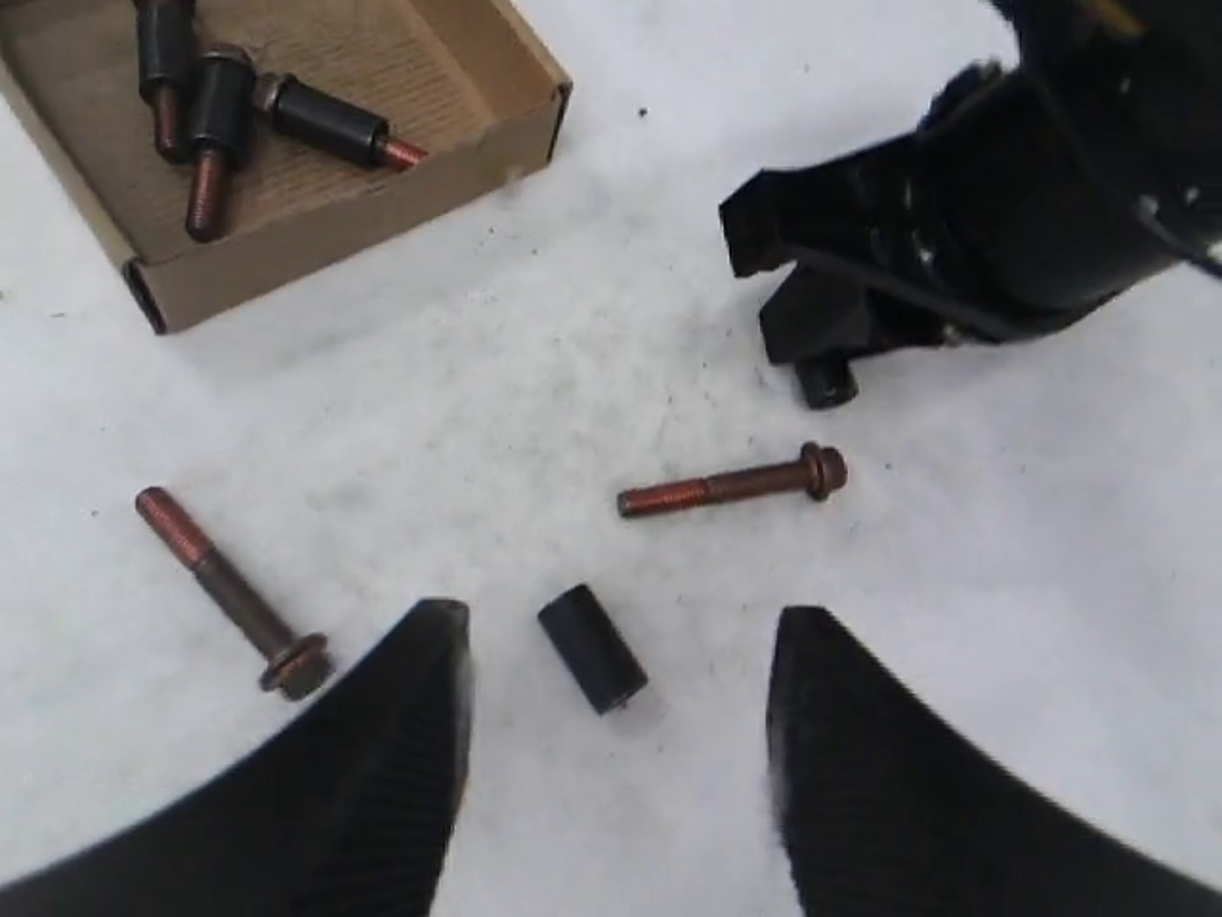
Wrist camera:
Input: I want to know how far the box is from the camera. No need to be exact. Reply in plain English.
Output: The box sits about 0.30 meters away.
Input: I want to know how far the loose sleeve is from the camera. No need to be exact. Reply in plain English.
Output: The loose sleeve sits about 0.27 meters away.
Input: What's the spatial distance between the loose sleeve near (594, 652) and the box near (344, 213)? No need to be exact. Reply in plain English.
Output: It's about 0.16 meters.
Input: Figure out the length of the loose sleeve. No need to be exact. Reply in plain English.
Output: Best guess, 0.03 meters.
